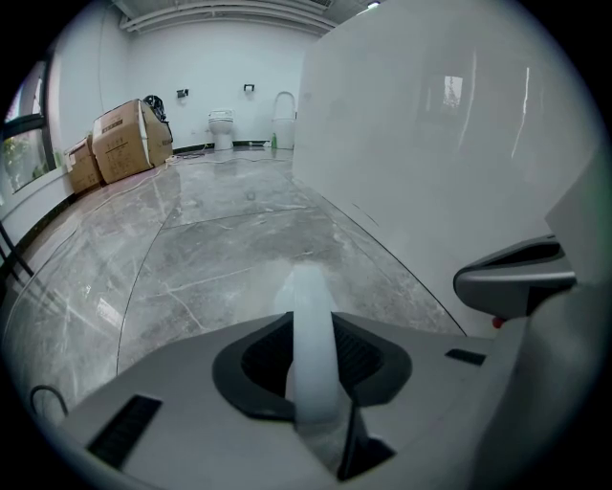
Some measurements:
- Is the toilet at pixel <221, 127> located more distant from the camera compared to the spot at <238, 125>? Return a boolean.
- false
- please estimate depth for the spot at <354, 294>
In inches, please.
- 7.4 in
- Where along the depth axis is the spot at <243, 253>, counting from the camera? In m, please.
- 0.223 m
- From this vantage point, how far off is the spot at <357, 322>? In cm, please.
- 8.1 cm
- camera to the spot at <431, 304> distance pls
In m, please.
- 0.179 m
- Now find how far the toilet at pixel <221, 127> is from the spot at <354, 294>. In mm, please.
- 2328 mm
